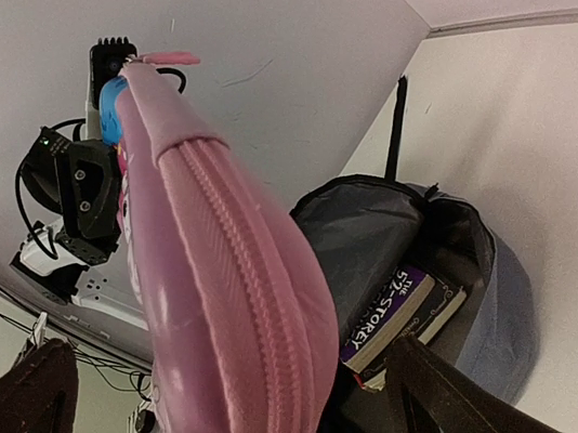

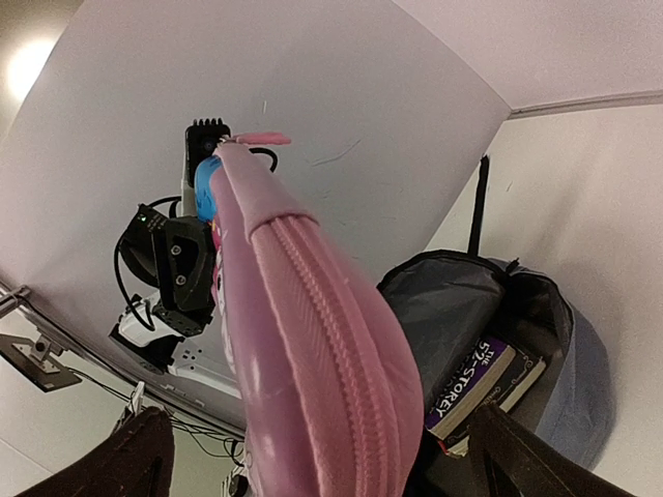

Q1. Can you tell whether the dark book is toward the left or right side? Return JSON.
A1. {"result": "right"}

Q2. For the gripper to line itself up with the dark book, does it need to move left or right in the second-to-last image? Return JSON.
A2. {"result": "right"}

